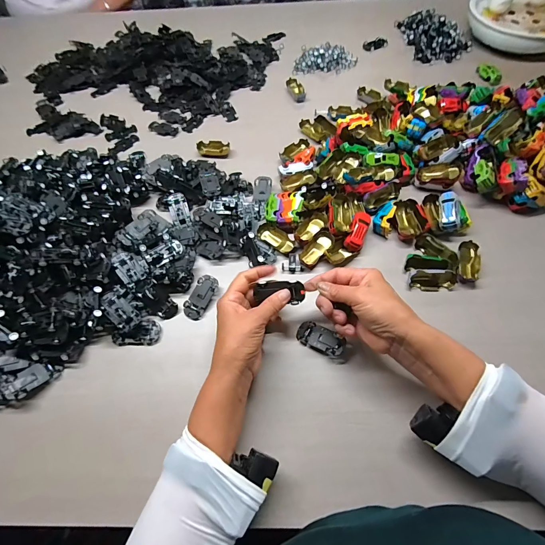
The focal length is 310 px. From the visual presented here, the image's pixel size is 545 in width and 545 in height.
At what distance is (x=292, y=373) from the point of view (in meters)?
0.402

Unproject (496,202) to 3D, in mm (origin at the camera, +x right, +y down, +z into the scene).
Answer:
(379, -118, 518)

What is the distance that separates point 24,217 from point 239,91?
513 millimetres

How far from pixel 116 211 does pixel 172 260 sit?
0.412 feet

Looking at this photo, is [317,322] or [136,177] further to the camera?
[136,177]

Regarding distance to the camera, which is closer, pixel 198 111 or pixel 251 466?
pixel 251 466

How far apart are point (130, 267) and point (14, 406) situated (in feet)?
0.736

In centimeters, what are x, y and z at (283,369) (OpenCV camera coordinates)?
(1.4, 12.8, 40.4)

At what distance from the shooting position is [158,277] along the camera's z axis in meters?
0.443

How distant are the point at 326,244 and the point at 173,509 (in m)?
0.378

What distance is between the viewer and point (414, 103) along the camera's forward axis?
58.6 cm

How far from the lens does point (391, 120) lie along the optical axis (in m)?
0.587

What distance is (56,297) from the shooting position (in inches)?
16.79

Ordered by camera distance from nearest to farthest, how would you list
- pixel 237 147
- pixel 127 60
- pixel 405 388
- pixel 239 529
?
pixel 239 529, pixel 405 388, pixel 237 147, pixel 127 60

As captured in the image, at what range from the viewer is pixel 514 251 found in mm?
512

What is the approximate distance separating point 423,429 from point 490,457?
6.0 centimetres

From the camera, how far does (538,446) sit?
11.28 inches

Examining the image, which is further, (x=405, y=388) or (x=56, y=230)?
(x=56, y=230)

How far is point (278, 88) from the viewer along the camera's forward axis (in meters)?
0.701

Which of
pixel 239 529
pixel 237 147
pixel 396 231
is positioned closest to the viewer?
pixel 239 529

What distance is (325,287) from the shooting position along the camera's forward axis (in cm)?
37.5

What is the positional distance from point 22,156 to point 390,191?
702 millimetres

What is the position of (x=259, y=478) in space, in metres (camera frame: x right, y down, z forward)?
(-0.012, 0.204, 0.304)
